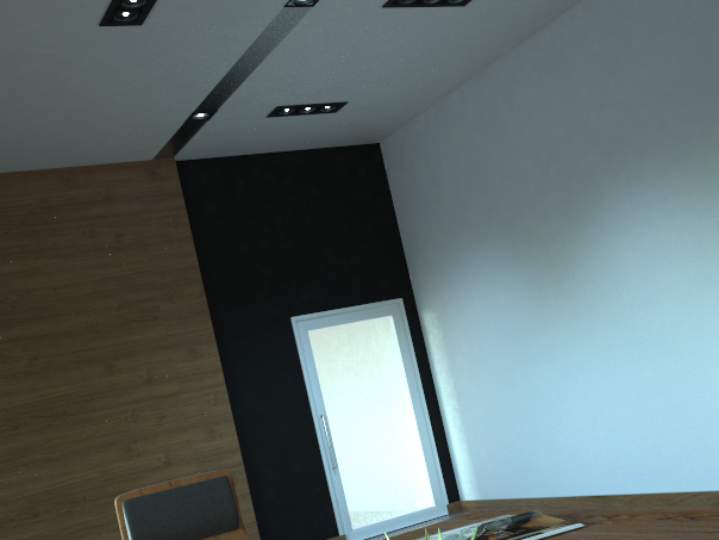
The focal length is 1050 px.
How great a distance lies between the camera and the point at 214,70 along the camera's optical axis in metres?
7.58

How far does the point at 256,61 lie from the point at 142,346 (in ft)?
9.16

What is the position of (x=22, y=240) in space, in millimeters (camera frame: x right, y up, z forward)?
(-2740, 229, 8815)

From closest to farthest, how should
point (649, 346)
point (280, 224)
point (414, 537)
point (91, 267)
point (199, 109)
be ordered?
point (414, 537) < point (649, 346) < point (199, 109) < point (91, 267) < point (280, 224)

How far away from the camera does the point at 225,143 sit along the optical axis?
945 cm

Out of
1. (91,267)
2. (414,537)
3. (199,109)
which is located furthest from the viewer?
(91,267)

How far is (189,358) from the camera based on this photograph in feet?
30.2

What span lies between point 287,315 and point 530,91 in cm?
304

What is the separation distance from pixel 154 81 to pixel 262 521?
3950mm

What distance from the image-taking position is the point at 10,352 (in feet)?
28.1

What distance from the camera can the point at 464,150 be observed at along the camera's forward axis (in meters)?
9.32

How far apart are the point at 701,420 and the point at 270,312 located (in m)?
4.14

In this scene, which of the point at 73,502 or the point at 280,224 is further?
the point at 280,224

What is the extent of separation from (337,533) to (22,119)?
4465 mm

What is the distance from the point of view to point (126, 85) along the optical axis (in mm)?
7483

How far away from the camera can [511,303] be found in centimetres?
900

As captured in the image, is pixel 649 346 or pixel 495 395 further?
pixel 495 395

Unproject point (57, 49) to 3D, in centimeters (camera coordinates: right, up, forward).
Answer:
(-181, 131, 662)

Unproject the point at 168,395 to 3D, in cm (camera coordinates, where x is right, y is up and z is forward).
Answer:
(-163, -107, 905)

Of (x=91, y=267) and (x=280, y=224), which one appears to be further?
(x=280, y=224)

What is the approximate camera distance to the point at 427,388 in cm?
1027

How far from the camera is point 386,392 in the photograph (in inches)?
397

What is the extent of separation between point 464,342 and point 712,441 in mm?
3046
